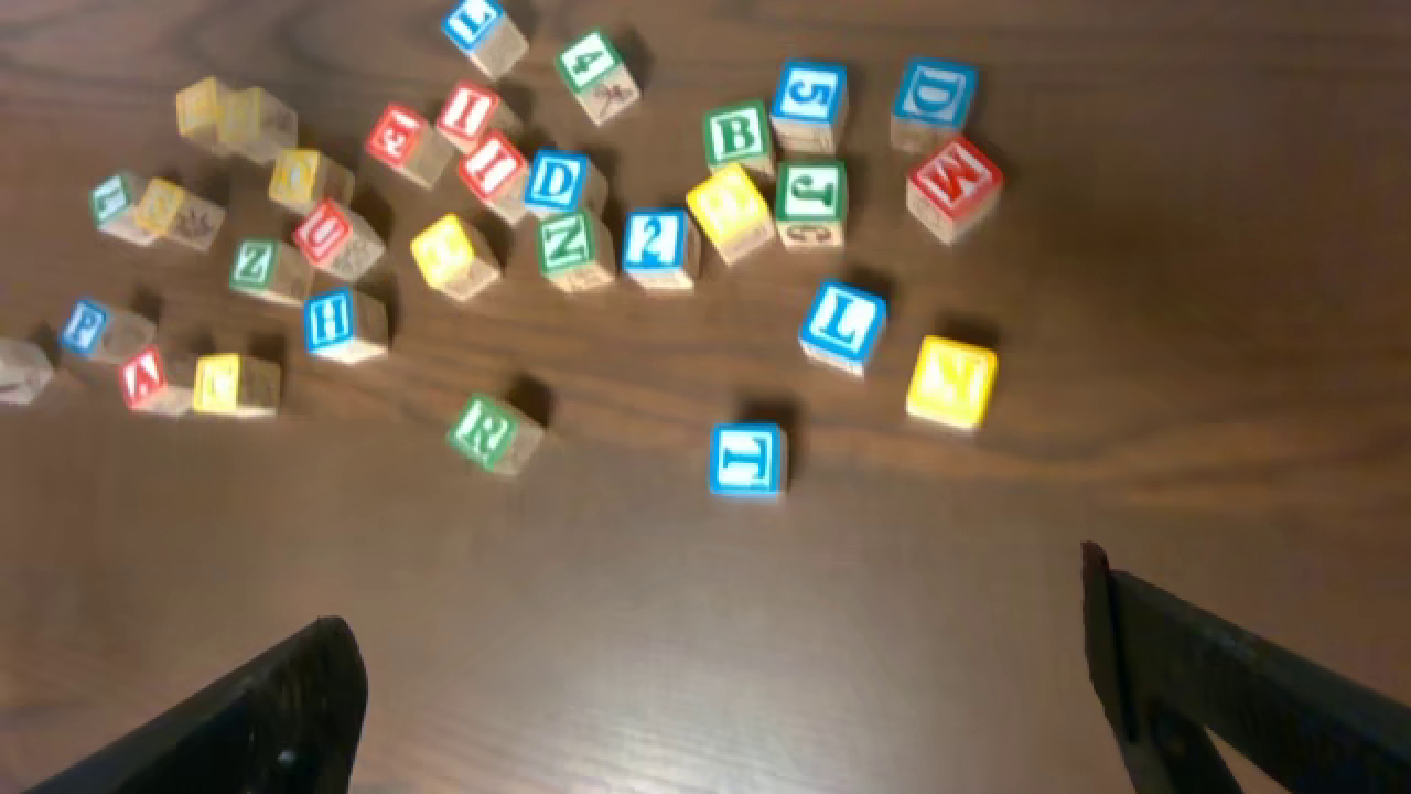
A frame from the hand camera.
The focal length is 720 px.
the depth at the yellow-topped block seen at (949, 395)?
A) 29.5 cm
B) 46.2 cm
A

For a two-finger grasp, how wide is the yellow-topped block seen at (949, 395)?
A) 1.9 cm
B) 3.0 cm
B

